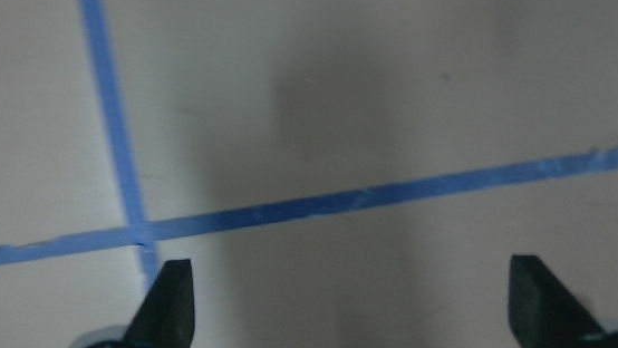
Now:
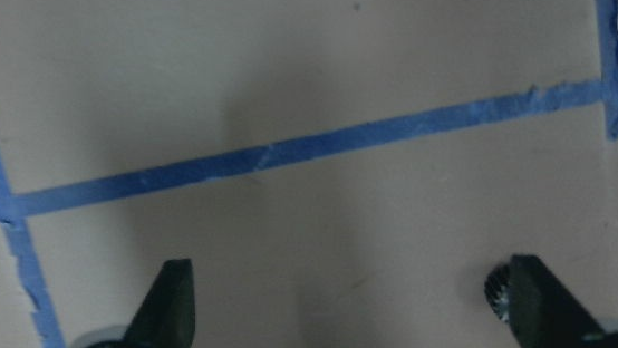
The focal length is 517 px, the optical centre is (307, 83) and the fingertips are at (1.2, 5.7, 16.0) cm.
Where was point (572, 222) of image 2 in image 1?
out of view
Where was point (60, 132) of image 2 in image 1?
[191, 172]
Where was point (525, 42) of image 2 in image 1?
[589, 111]
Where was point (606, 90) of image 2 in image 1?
out of view
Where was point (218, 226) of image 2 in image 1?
[316, 257]
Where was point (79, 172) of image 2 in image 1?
[203, 205]
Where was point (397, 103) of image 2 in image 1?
[476, 158]
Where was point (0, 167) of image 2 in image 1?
[139, 199]
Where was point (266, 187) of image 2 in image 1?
[359, 225]
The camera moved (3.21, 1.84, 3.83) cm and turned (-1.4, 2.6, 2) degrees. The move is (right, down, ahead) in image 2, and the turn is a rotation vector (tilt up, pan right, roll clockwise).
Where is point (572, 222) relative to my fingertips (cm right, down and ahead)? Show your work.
Match in image 1: out of view, so can't triangulate
Depth ~ 21.2 cm
Right of the camera = (x - centre x) * depth / focal length = (572 - 307) * 21.2 / 517 = 10.9 cm
Down from the camera = (y - centre y) * depth / focal length = (222 - 83) * 21.2 / 517 = 5.7 cm
Offset = (right, down, depth) - fingertips = (10.9, 5.7, 21.2) - (1.2, 5.7, 16.0) = (9.7, 0.0, 5.2) cm
Would the fingertips close on that exact spot? no
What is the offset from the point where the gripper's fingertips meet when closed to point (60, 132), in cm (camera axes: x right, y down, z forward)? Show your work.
Match in image 1: (191, 172)
Lens distortion: small
Without the rotation = (191, 172) rotated by (1.4, -2.6, -2) degrees = (170, 164)
Shift in x = 170 - 60 = 110 px
Pixels from centre = 170 - 307 = -137 px
Depth = (focal length * move right - pixels from centre * move ahead) / shift = (517 * 3.21 - (-137) * 3.83) / 110 = (1659.57 - (-524.71)) / 110 = 2184.28 / 110 = 19.9 cm
Right of the camera = (x - centre x) * depth / focal length = (60 - 307) * 19.9 / 517 = -9.5 cm
Down from the camera = (y - centre y) * depth / focal length = (132 - 83) * 19.9 / 517 = 1.9 cm
Offset = (right, down, depth) - fingertips = (-9.5, 1.9, 19.9) - (1.2, 5.7, 16.0) = (-10.7, -3.8, 3.9) cm
Would the fingertips close on that exact spot? no
